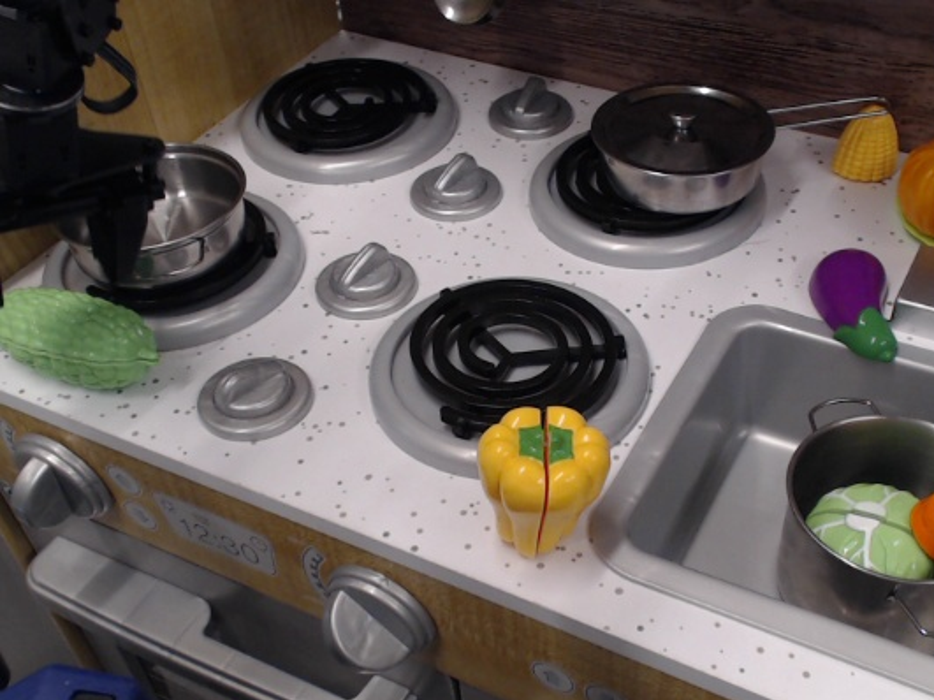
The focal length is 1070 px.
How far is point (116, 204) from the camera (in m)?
0.437
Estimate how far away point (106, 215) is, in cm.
44.0
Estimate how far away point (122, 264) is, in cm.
46.2
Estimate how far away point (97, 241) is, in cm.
47.3
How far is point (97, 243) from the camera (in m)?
0.474
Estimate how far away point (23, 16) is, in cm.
34.7
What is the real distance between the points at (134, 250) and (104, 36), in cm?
10.2
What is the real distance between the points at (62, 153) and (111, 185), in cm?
4.0
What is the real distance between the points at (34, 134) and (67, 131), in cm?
1.2
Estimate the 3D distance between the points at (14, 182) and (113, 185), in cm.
4.5
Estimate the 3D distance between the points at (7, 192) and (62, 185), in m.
0.019
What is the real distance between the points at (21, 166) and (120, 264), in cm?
7.1
